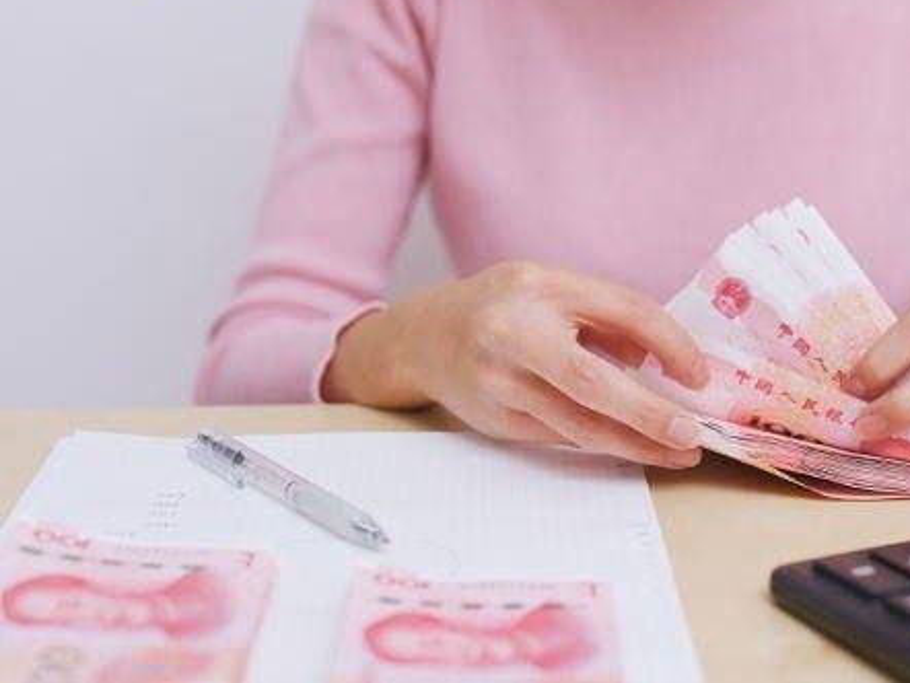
<question>How wide must the gripper open to fit around the white pen located at (x=285, y=488), in centimetres?</question>
<answer>About 1.1 centimetres across.</answer>
<question>The white pen located at (x=285, y=488) and the calculator button located at (x=863, y=574): distance, in centimetres?</question>
<answer>approx 22.9 centimetres</answer>
<question>How far does the camera sit from the calculator button located at (x=863, y=574), in centimetres?</question>
<answer>It's 71.8 centimetres away.</answer>
